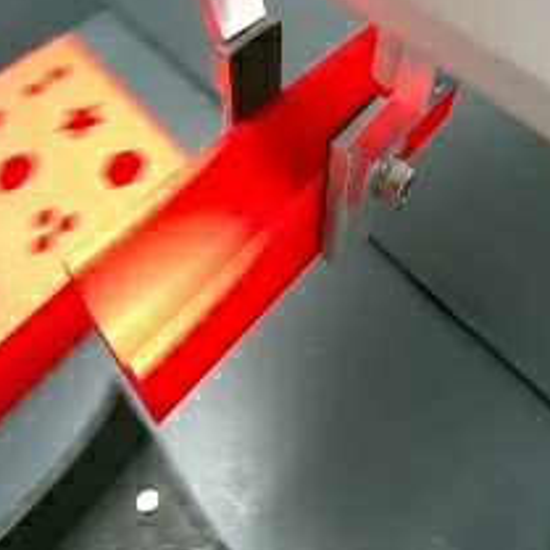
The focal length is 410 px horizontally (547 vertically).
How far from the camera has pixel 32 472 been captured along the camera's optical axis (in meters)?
0.285

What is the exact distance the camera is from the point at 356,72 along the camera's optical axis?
17.0cm

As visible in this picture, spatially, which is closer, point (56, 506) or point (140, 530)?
point (56, 506)

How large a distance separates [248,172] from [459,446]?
223mm

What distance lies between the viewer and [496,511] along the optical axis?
0.848ft

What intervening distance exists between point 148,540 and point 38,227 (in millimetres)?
195

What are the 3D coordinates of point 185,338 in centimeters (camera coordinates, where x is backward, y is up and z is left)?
(-11.6, -1.3, 2.5)

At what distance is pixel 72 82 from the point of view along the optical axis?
0.397 m

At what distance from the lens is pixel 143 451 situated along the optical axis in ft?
0.918

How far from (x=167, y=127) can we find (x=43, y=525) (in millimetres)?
302

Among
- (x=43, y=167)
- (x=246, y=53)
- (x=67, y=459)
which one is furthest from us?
(x=43, y=167)

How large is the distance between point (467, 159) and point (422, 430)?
5.96 inches

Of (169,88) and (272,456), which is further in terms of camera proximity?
(169,88)

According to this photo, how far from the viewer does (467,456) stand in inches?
10.80

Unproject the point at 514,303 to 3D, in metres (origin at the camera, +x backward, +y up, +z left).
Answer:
(-0.289, -0.015, -0.170)

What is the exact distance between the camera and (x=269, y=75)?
0.157 metres

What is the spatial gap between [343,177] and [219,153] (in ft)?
0.148

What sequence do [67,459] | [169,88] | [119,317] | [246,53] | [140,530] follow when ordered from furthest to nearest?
[169,88] → [140,530] → [67,459] → [246,53] → [119,317]

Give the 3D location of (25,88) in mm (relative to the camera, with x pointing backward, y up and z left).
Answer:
(-397, 137, 244)

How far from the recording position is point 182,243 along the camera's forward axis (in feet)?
0.416

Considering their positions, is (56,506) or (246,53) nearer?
(246,53)

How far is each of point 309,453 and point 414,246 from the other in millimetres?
148

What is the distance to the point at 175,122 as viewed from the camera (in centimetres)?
43.9
